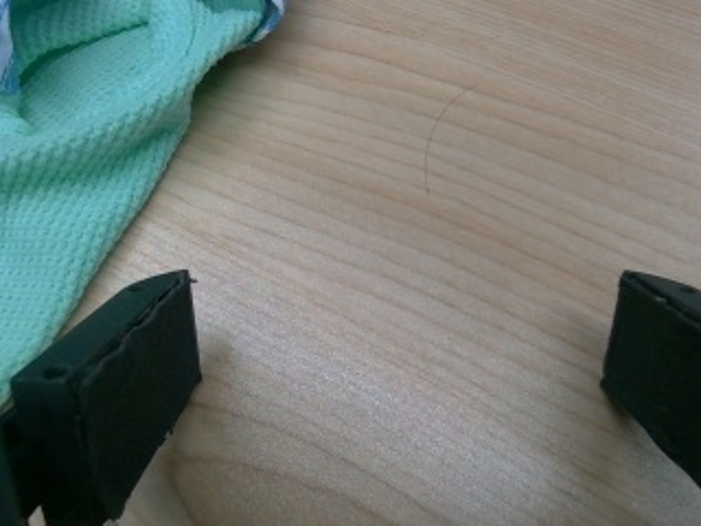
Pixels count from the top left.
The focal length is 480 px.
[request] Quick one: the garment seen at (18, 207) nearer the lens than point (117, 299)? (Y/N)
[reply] N
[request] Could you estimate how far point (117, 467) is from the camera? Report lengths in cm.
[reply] 6.2 cm
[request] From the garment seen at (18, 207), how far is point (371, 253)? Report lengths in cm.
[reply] 8.5 cm
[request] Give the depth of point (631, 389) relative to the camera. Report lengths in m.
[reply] 0.078 m
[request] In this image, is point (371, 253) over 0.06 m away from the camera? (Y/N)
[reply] Y
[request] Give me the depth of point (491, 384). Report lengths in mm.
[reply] 96 mm
